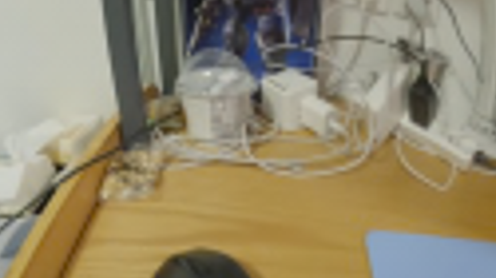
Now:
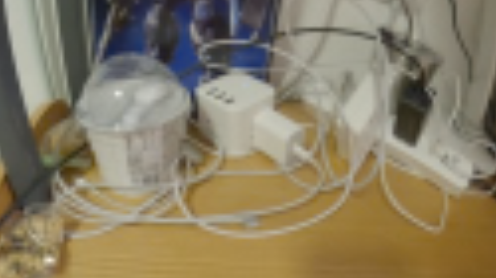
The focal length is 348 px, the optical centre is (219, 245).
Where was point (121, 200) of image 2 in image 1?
[203, 148]
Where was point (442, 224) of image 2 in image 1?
[448, 185]
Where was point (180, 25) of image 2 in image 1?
[248, 34]
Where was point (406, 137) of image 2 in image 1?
[420, 121]
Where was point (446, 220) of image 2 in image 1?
[452, 183]
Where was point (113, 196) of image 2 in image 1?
[197, 146]
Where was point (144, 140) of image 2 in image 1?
[224, 105]
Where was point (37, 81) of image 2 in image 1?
hidden
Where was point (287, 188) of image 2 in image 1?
[324, 150]
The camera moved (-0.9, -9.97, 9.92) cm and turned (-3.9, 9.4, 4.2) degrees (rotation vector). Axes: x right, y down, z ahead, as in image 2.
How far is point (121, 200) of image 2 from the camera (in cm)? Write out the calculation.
Same point in image 1: (203, 148)
Lens distortion: small
Without the rotation = (203, 148) rotated by (3.9, -9.4, -4.2) degrees = (135, 123)
Parallax in y = 123 - 200 = -77 px
Pixels from centre = 123 - 245 = -122 px
Depth = (focal length * move down - pixels from centre * move ahead) / parallax = (348 * (-9.97) - (-122) * 9.92) / (-77) = (-3469.56 - (-1210.24)) / (-77) = -2259.32 / (-77) = 29.3 cm
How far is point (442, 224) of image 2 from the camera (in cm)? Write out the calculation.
Same point in image 1: (448, 185)
Lens distortion: too large to triangulate
Estimated depth: about 30.2 cm
